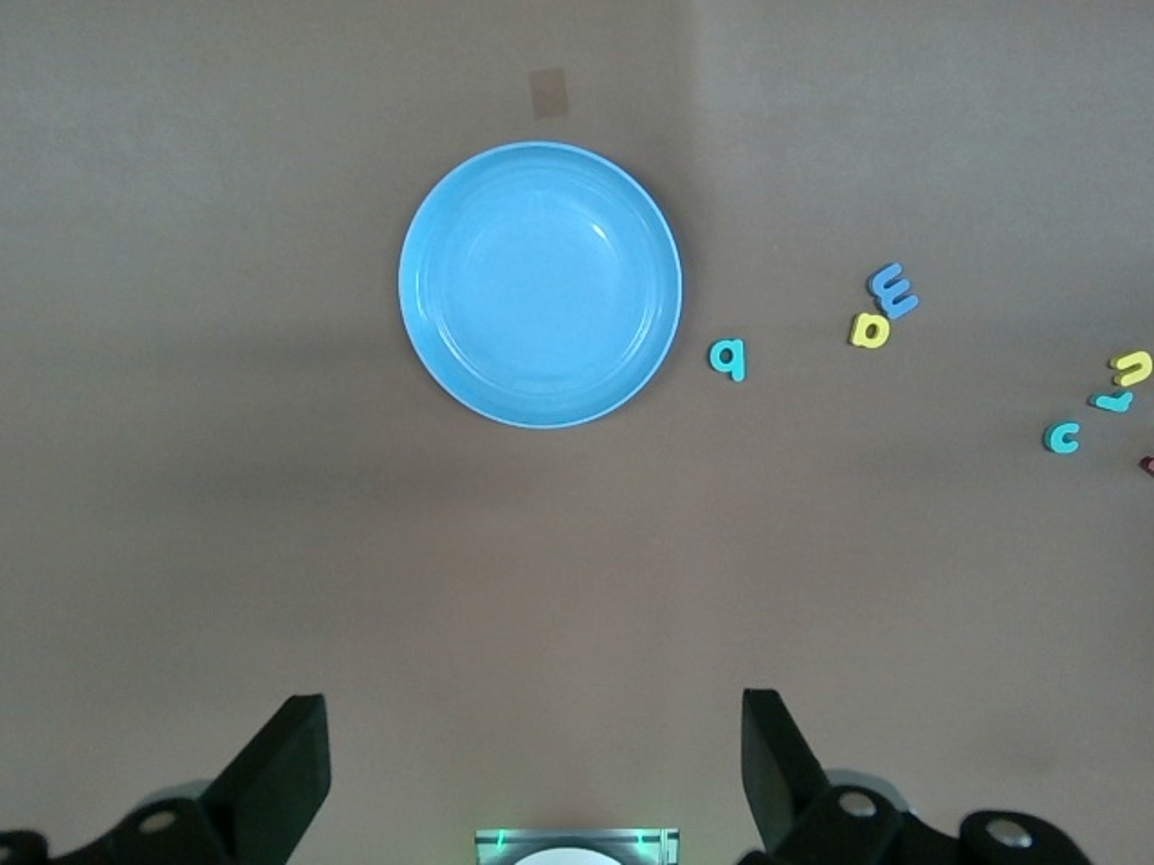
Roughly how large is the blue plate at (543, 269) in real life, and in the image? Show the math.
Actual size ≈ 19.7 cm
Opposite edges: (540, 143), (540, 427)
Size in the image = 427 − 143 = 284 px
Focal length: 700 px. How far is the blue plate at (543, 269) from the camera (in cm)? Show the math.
Depth = focal length × actual size ÷ size in the image = 700 × 19.7 ÷ 284 = 48.6 cm
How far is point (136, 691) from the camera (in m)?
0.616
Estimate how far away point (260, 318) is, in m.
0.516
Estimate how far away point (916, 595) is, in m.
0.584
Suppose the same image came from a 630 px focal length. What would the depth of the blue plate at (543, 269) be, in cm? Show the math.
Depth = focal length × actual size ÷ size in the image = 630 × 19.7 ÷ 284 = 43.7 cm
